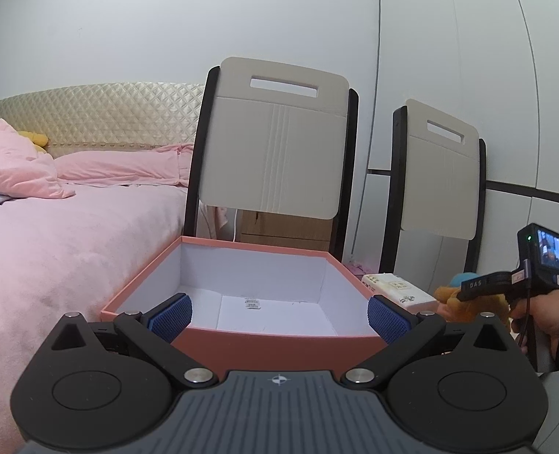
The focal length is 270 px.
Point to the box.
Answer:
(282,338)

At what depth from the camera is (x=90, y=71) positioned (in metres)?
1.09

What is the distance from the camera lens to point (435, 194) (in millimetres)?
609

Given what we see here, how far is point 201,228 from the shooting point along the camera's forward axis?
73.9cm

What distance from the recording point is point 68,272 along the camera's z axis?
7.51 inches

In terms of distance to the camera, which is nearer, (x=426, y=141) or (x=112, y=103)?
(x=426, y=141)

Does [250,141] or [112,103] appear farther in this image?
[112,103]

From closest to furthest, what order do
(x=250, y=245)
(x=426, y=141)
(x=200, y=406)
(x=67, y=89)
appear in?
(x=200, y=406), (x=250, y=245), (x=426, y=141), (x=67, y=89)

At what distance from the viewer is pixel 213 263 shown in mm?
532

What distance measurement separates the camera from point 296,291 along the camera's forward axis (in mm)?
561

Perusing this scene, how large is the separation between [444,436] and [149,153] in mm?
1123

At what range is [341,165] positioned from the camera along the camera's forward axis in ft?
1.88

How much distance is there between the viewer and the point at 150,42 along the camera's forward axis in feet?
3.73

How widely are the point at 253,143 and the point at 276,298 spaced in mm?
324

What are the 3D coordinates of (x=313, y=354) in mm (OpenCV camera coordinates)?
(29, 110, 219)

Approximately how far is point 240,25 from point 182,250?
1.35 meters

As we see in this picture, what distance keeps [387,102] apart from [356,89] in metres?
0.21

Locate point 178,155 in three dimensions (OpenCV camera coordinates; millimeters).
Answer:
(-407, -291, 1035)
